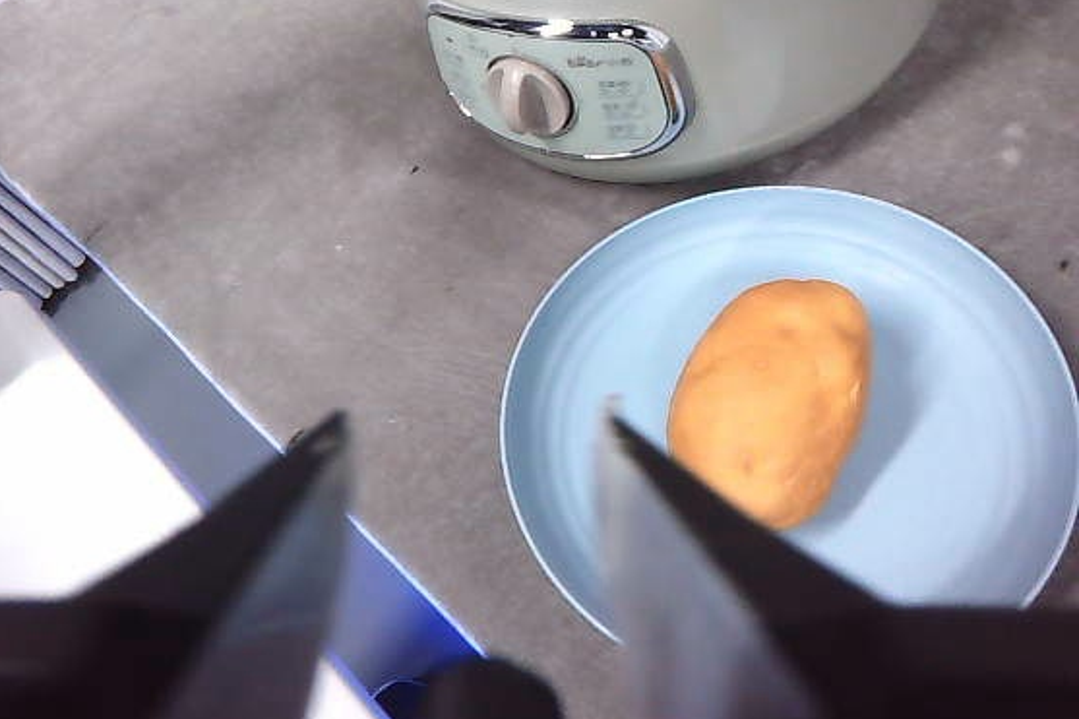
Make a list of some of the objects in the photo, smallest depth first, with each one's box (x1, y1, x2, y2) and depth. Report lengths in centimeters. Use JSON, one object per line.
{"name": "orange bread roll", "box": [668, 279, 872, 529], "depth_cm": 28.6}
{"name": "blue plate", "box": [502, 188, 1079, 636], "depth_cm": 30.7}

